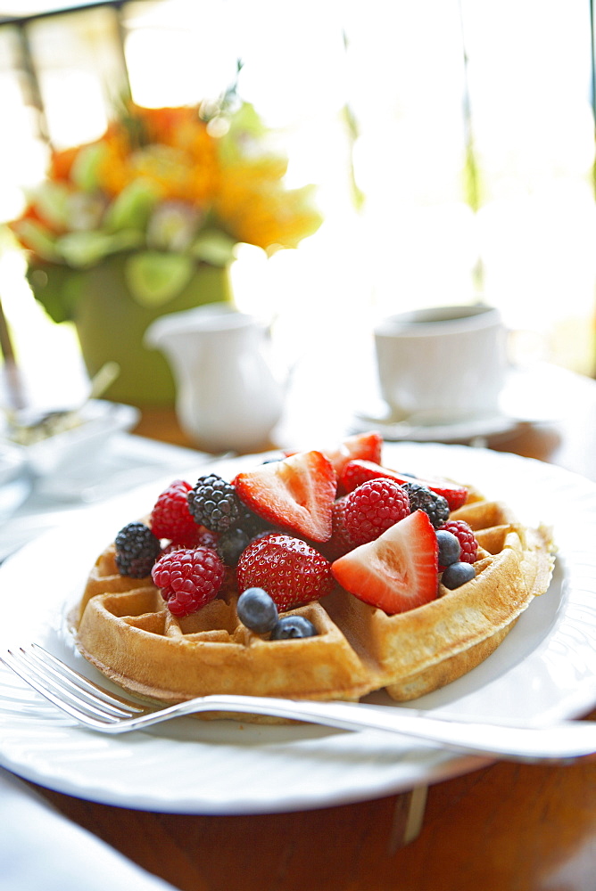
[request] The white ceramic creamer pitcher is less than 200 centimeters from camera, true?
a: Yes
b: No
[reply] a
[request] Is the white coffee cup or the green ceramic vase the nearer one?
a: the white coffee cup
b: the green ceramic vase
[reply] a
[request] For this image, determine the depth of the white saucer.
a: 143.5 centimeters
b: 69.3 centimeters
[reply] b
